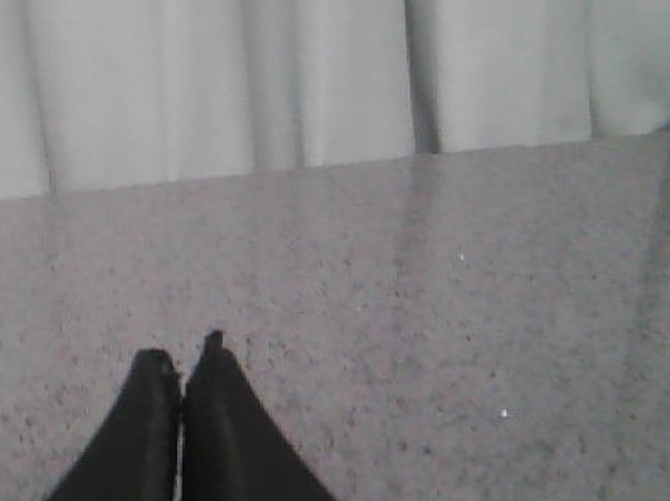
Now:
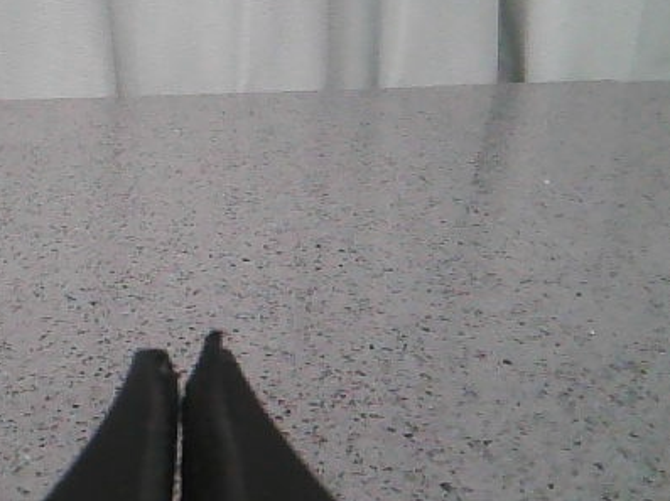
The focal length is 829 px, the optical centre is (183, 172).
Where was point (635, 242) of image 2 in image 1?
[545, 314]
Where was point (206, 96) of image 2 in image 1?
[139, 187]
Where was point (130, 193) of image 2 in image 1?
[65, 297]
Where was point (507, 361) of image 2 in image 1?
[429, 450]
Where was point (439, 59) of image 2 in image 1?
[359, 137]
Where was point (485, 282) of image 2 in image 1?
[407, 367]
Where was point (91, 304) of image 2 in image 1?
[27, 425]
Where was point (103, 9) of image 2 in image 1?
[32, 109]
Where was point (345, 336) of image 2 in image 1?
hidden
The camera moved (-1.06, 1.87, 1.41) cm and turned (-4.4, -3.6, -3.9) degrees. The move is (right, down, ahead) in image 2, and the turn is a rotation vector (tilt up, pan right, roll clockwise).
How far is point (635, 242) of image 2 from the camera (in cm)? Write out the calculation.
Match in image 1: (545, 314)
Lens distortion: small
Corrected for the turn = (545, 314) rotated by (4.4, 3.6, 3.9) degrees = (596, 279)
Parallax in x = 596 - 635 = -39 px
Pixels from centre = 596 - 183 = 413 px
Depth = (focal length * move right - pixels from centre * move ahead) / parallax = (829 * (-1.06) - 413 * 1.41) / (-39) = (-878.74 - 582.33) / (-39) = -1461.07 / (-39) = 37.5 cm
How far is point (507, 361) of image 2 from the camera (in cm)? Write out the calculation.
Match in image 1: (429, 450)
Lens distortion: small
Corrected for the turn = (429, 450) rotated by (4.4, 3.6, 3.9) degrees = (463, 403)
Parallax in x = 463 - 507 = -44 px
Pixels from centre = 463 - 183 = 280 px
Depth = (focal length * move right - pixels from centre * move ahead) / parallax = (829 * (-1.06) - 280 * 1.41) / (-44) = (-878.74 - 394.8) / (-44) = -1273.54 / (-44) = 28.9 cm
